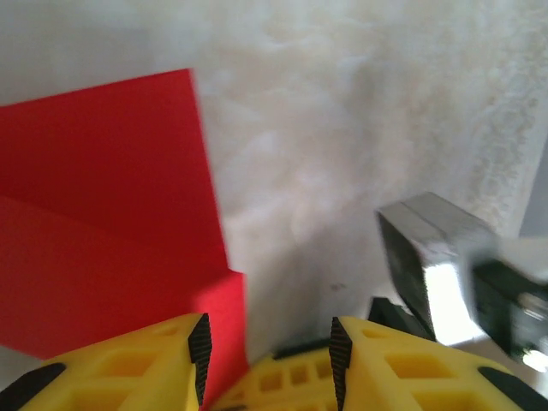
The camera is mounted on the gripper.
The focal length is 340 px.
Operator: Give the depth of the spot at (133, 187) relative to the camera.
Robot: Roughly 8.9 cm.
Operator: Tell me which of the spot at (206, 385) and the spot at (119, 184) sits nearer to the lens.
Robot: The spot at (119, 184) is nearer the lens.
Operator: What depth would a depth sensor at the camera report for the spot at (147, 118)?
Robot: Approximately 8.7 cm.
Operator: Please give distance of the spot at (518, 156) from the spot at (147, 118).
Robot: About 44.2 cm.
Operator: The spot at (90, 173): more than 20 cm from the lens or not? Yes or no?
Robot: no
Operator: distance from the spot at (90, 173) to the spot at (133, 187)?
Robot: 1.1 cm or so.
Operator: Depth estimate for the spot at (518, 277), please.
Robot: That's 8.9 cm.
